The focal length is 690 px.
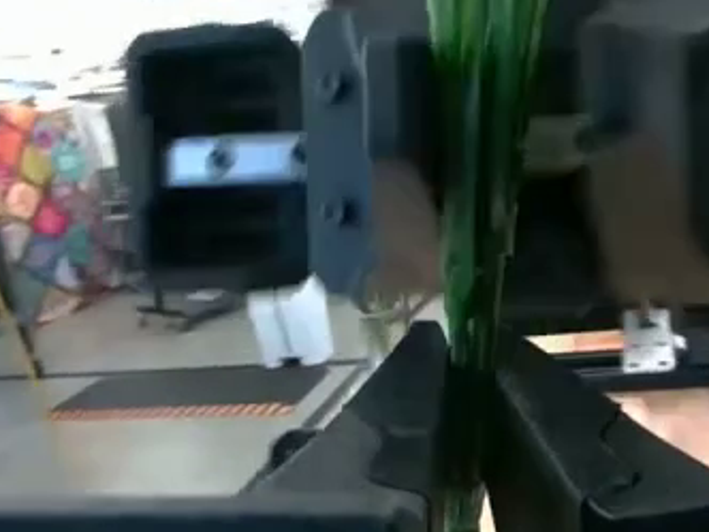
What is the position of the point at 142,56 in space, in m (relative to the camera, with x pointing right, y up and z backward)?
(-0.047, 0.046, -0.153)

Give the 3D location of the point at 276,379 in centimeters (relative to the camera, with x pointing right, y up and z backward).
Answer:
(-36.2, -53.1, -333.4)

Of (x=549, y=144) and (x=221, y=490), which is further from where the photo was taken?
(x=221, y=490)

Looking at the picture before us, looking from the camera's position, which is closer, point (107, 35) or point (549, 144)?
point (549, 144)

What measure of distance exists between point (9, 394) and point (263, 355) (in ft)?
4.86

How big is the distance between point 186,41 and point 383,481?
11.7 centimetres

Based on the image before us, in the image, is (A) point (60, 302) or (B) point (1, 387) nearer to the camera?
(B) point (1, 387)

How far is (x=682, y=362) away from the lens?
717mm

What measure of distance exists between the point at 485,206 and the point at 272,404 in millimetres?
3031

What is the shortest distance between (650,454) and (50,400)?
4.05 meters

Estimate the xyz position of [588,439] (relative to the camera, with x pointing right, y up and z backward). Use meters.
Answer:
(0.023, -0.017, -0.067)

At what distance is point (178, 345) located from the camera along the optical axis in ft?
13.66

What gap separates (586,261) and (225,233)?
0.08 metres

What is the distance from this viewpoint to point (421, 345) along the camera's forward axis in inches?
3.79

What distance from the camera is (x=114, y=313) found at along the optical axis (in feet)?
17.19

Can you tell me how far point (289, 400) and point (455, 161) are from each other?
119.43 inches

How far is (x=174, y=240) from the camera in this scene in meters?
0.16

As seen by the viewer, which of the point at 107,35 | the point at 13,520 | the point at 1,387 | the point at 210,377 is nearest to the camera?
the point at 13,520

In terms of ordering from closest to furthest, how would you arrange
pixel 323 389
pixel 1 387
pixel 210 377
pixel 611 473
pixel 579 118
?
1. pixel 611 473
2. pixel 579 118
3. pixel 323 389
4. pixel 210 377
5. pixel 1 387

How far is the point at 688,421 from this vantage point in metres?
0.64

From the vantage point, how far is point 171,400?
131.55 inches

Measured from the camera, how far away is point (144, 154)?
0.509 feet

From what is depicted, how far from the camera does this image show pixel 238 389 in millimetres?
3283
